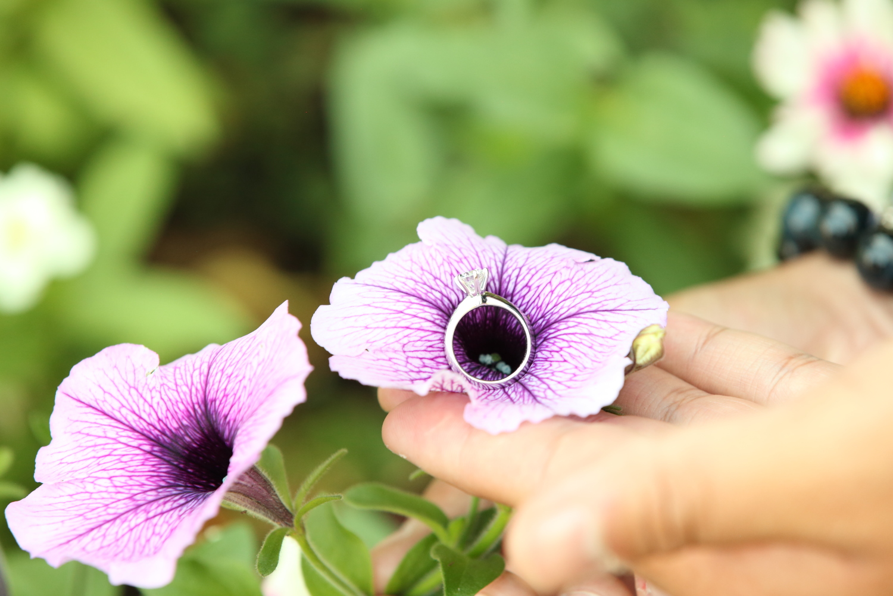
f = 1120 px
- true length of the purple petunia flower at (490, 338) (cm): 7
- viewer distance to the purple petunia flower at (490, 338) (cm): 25
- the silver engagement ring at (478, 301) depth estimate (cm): 23
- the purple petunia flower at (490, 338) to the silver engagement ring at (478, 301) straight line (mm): 17
